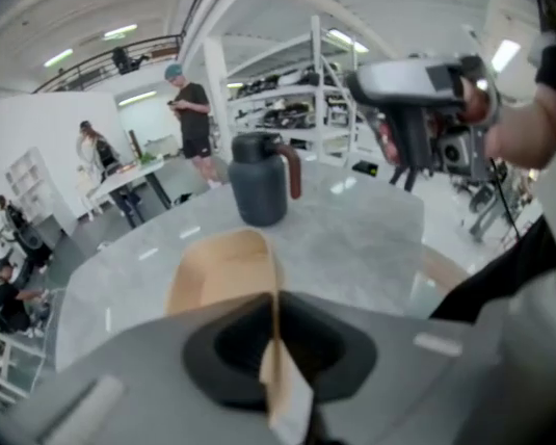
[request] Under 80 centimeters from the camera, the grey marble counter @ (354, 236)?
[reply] yes
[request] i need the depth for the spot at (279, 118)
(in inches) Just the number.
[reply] 57.8
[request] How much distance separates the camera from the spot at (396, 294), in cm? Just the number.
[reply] 23.2
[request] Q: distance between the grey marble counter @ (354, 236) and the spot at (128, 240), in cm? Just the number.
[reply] 67.0
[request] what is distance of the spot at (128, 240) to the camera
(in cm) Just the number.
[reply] 38.8
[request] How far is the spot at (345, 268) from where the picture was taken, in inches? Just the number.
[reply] 11.4
